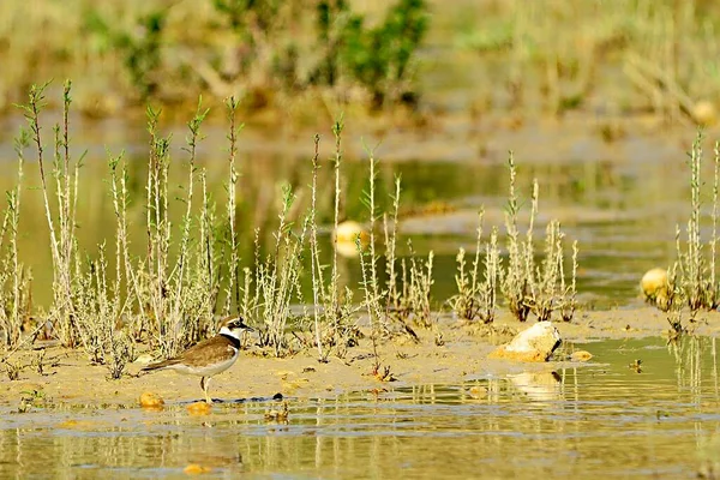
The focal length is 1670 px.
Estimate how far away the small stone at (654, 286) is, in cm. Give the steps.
Opposite edges: (659, 267), (659, 308)
Physical size ≈ 37.9 cm
Size in pixels = 308 - 267 = 41 px
Depth = focal length * physical size / size in pixels = 1670 * 37.9 / 41 = 1543.7 cm
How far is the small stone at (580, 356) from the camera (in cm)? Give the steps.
Opposite edges: (570, 356), (593, 356)
Physical size ≈ 17.4 cm
Size in pixels = 593 - 570 = 23 px
Depth = focal length * physical size / size in pixels = 1670 * 17.4 / 23 = 1263.4 cm
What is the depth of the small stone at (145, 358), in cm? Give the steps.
Opposite edges: (134, 361), (154, 357)
Physical size ≈ 15.1 cm
Size in pixels = sqrt((154 - 134)^2 + (361 - 357)^2) = 20 px
Depth = focal length * physical size / size in pixels = 1670 * 15.1 / 20 = 1260.8 cm
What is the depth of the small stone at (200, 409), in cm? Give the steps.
Opposite edges: (186, 408), (211, 407)
Physical size ≈ 16.0 cm
Size in pixels = sqrt((211 - 186)^2 + (408 - 407)^2) = 25 px
Depth = focal length * physical size / size in pixels = 1670 * 16.0 / 25 = 1068.8 cm
